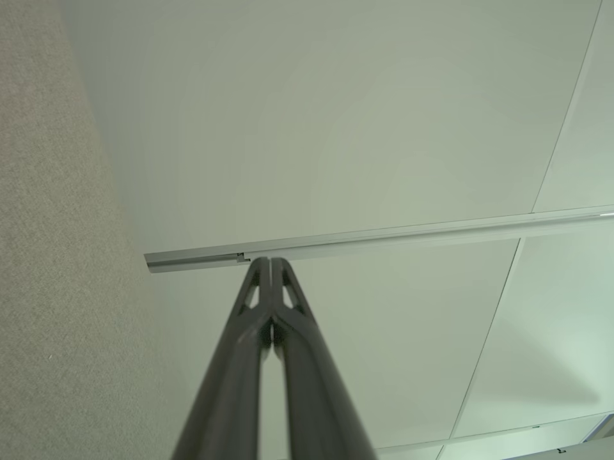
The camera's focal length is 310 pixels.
Between the surface at 69,257 and the surface at 552,132, the greater distance from the camera belongs to the surface at 552,132.
In this image, the depth of the surface at 591,278 is roughly 107.7 cm.
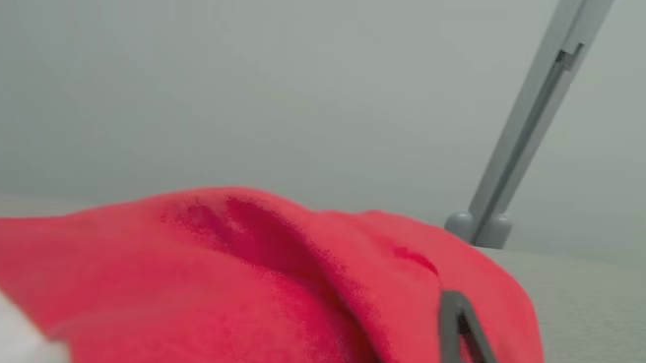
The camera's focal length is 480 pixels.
Between the surface at 595,44 and the surface at 615,223, the greater distance from the camera belongs to the surface at 615,223.
In this image, the depth of the surface at 620,50 is roughly 59.9 cm.
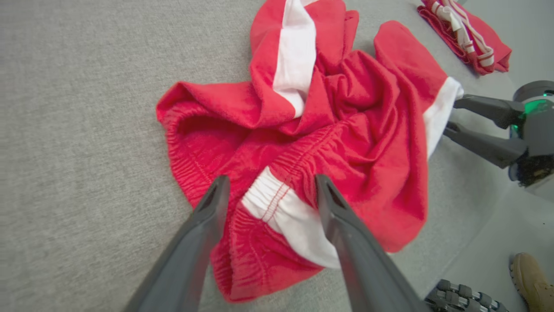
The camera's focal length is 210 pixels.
Between the surface at 229,125 and the surface at 349,31, the greater distance from the camera belongs to the surface at 349,31.
In this image, the depth of the surface at 230,255 is roughly 10.5 cm.
